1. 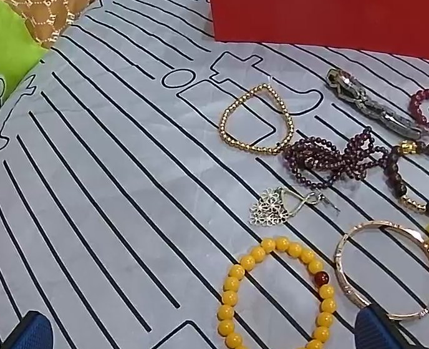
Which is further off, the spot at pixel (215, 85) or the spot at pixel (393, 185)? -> the spot at pixel (215, 85)
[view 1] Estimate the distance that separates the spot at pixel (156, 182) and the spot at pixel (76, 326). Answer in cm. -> roughly 9.9 cm
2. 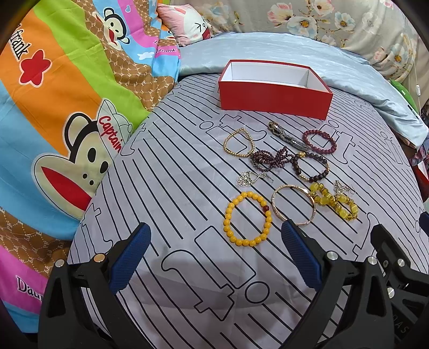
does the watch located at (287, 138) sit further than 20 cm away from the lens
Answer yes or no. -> yes
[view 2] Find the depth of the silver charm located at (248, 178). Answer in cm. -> roughly 22.2 cm
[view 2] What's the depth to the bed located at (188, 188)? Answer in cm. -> roughly 22.5 cm
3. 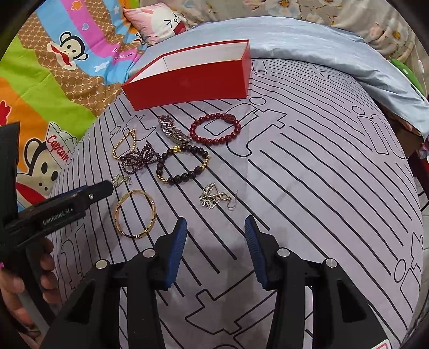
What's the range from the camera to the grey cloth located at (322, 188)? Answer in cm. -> roughly 13.8 cm
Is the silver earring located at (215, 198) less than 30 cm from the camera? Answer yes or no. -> yes
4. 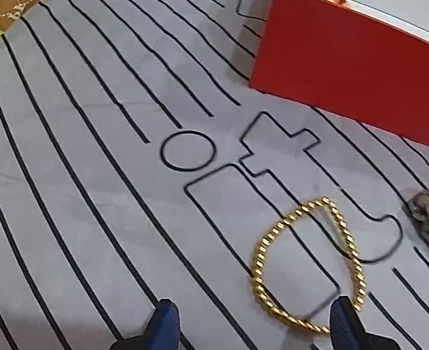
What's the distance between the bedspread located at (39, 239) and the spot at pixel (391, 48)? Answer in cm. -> roughly 18.3 cm
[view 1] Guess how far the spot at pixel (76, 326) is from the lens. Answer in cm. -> roughly 17.9 cm
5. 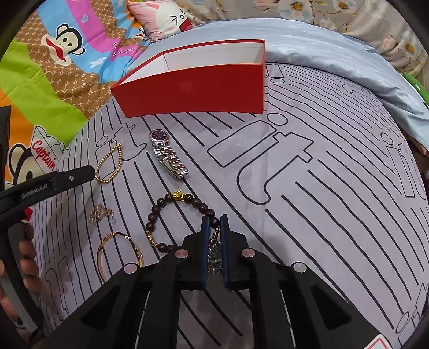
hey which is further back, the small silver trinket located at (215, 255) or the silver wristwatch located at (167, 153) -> the silver wristwatch
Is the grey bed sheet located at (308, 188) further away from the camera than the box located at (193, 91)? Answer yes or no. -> no
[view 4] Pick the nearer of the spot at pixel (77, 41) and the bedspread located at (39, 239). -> the bedspread located at (39, 239)
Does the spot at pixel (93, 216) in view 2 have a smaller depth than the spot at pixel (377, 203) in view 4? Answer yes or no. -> no
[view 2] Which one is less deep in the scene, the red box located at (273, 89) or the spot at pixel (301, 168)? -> the spot at pixel (301, 168)
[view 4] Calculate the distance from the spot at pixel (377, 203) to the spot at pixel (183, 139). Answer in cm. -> roughly 10.1 cm
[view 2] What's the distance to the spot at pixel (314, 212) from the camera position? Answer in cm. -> roughly 17.8 cm
